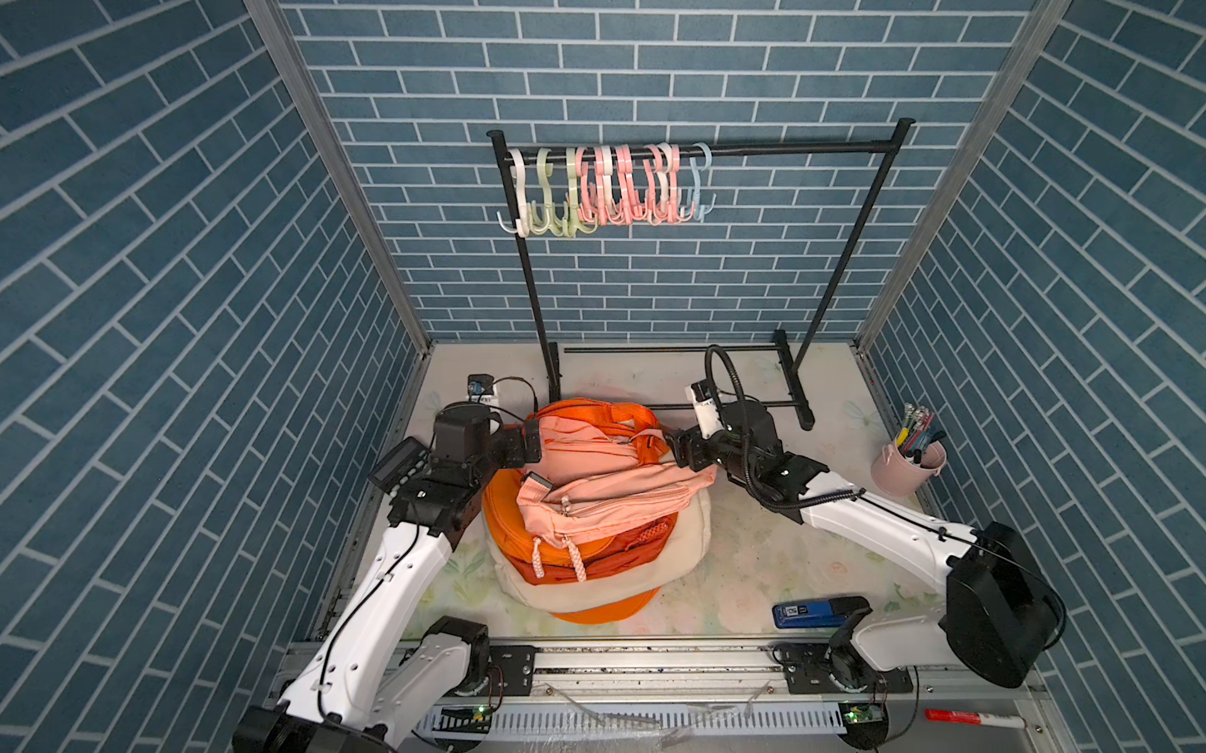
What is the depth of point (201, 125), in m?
0.615
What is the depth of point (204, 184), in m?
0.619
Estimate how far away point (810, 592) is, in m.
0.839
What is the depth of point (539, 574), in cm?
68.8
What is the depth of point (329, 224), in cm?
89.0
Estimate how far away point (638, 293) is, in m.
1.151
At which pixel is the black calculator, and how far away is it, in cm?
(407, 470), 96.4 cm
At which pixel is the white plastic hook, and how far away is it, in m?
(521, 228), 0.723 m
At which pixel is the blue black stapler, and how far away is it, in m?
(812, 610), 0.774 m
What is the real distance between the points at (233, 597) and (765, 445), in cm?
78.6
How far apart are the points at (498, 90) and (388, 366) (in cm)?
66.3
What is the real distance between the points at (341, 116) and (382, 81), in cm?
11.4
